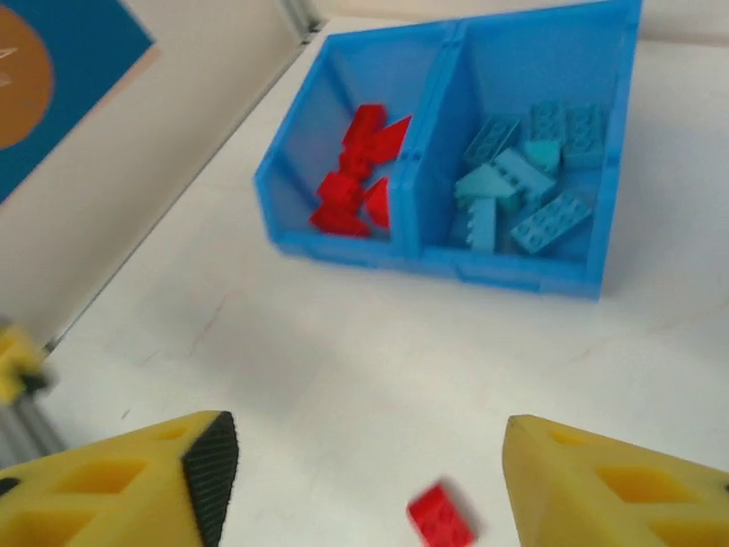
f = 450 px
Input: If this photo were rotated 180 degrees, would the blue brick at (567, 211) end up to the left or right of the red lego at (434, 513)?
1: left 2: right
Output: 1
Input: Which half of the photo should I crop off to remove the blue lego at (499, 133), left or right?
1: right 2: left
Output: 1
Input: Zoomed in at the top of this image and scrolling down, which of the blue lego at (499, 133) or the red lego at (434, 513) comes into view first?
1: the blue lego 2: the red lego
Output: 1
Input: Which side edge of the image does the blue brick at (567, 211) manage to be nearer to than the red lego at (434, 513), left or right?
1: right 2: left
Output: 1
